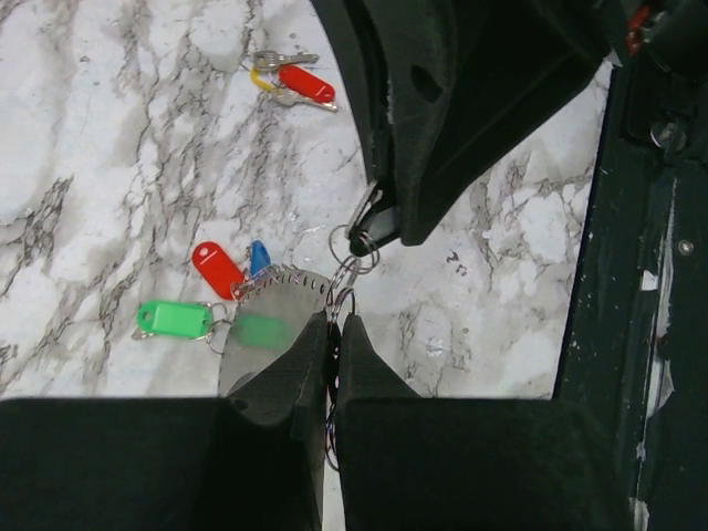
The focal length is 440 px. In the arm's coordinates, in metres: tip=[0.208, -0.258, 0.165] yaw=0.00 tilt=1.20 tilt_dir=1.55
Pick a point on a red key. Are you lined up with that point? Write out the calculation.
Red key: at (295, 77)
Going straight down, the gripper lands at: (334, 370)
Error right in the image ≈ -0.035 m
Error up in the image ≈ 0.226 m
Image right, in the arm's axes = (cos(yaw), sin(yaw)) = (cos(0.00), sin(0.00)) = (1.000, 0.000)
Image up, in the arm's axes = (-sin(yaw), cos(yaw)) = (0.000, 1.000)
Move = error right * image right + error up * image up = -0.035 * (1.000, 0.000) + 0.226 * (0.000, 1.000) = (-0.035, 0.226) m
Target = tip + move = (0.208, -0.258) + (-0.035, 0.226) = (0.173, -0.032) m
Distance to move = sqrt((-0.035)^2 + 0.226^2) = 0.229 m
Lined up (within 0.02 m)? 0.229 >= 0.02, so no
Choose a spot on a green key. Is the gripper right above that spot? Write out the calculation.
Green key: at (166, 318)
Going straight down, the gripper lands at: (334, 370)
Error right in the image ≈ -0.109 m
Error up in the image ≈ 0.030 m
Image right, in the arm's axes = (cos(yaw), sin(yaw)) = (cos(0.00), sin(0.00)) = (1.000, 0.000)
Image up, in the arm's axes = (-sin(yaw), cos(yaw)) = (0.000, 1.000)
Move = error right * image right + error up * image up = -0.109 * (1.000, 0.000) + 0.030 * (0.000, 1.000) = (-0.109, 0.030) m
Target = tip + move = (0.208, -0.258) + (-0.109, 0.030) = (0.099, -0.228) m
Distance to move = sqrt((-0.109)^2 + 0.030^2) = 0.113 m
Lined up (within 0.02 m)? 0.113 >= 0.02, so no
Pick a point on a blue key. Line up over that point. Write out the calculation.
Blue key: at (259, 254)
Going straight down, the gripper lands at: (334, 370)
Error right in the image ≈ -0.054 m
Error up in the image ≈ 0.076 m
Image right, in the arm's axes = (cos(yaw), sin(yaw)) = (cos(0.00), sin(0.00)) = (1.000, 0.000)
Image up, in the arm's axes = (-sin(yaw), cos(yaw)) = (0.000, 1.000)
Move = error right * image right + error up * image up = -0.054 * (1.000, 0.000) + 0.076 * (0.000, 1.000) = (-0.054, 0.076) m
Target = tip + move = (0.208, -0.258) + (-0.054, 0.076) = (0.154, -0.182) m
Distance to move = sqrt((-0.054)^2 + 0.076^2) = 0.093 m
Lined up before moving (within 0.02 m)? 0.093 >= 0.02, so no
